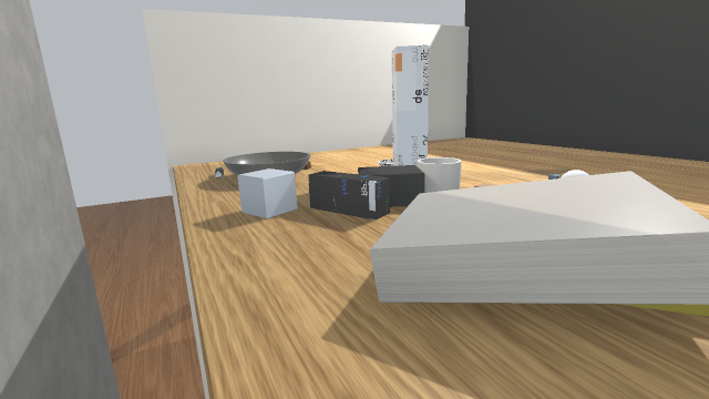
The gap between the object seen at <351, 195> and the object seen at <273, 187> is 17 mm.
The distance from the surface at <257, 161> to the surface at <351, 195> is 374 mm.
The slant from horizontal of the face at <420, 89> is 90°.
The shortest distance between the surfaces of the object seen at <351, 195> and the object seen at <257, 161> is 151 mm.
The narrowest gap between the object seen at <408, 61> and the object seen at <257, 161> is 151 mm.
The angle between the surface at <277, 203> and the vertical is 0°.
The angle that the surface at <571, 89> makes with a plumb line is 0°.
